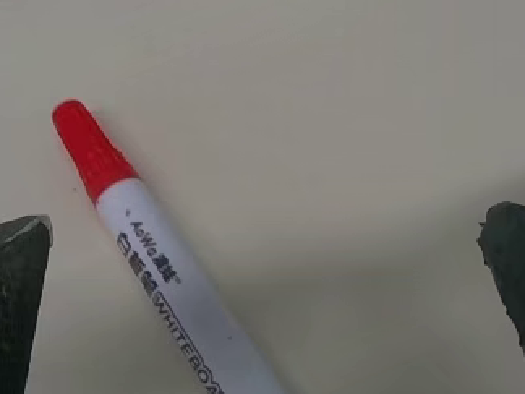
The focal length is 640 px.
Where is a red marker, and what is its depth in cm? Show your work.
Location: (201, 352)
Edges: (186, 359), (239, 324)
Size in pixels = sqrt((239 - 186)^2 + (359 - 324)^2) = 64 px
Real size: about 1.4 cm
Distance = focal length * real size / size in pixels = 640 * 1.4 / 64 = 14.0 cm
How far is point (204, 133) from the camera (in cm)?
17.8
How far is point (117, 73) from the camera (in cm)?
19.3
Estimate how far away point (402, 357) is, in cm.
14.1
